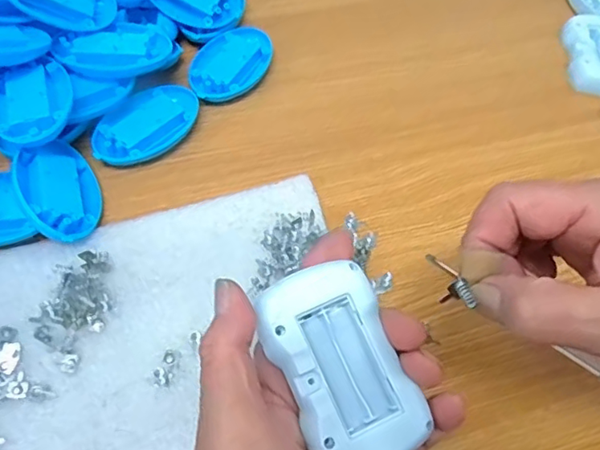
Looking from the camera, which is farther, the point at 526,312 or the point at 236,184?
the point at 236,184

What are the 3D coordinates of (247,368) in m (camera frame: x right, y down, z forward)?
(-0.020, 0.054, 0.210)

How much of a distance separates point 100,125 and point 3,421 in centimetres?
20.5

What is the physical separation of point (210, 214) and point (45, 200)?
0.100 meters

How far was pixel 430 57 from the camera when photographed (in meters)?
0.490

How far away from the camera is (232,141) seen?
41.4 centimetres

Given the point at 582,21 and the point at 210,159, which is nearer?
the point at 210,159

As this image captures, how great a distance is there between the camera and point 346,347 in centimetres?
23.8

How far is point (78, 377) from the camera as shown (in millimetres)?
301

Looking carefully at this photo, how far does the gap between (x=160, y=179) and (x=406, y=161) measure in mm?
178

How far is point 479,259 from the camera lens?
22.5cm

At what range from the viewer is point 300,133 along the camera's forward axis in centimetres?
42.2

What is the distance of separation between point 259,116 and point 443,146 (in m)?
0.142

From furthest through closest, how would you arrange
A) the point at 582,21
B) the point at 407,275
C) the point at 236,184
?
the point at 582,21 → the point at 236,184 → the point at 407,275

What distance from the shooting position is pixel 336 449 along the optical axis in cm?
21.8

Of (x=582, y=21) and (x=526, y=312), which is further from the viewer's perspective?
(x=582, y=21)

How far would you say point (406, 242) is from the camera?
36.3 cm

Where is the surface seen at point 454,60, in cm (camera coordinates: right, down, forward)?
(13.6, -14.4, 48.8)

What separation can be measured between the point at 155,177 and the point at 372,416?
23.5 centimetres

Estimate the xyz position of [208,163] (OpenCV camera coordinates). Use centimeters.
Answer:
(-6.6, -4.4, 40.1)

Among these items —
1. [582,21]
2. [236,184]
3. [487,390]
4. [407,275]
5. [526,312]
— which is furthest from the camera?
[582,21]

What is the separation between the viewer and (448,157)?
1.338 ft

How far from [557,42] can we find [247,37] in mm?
279
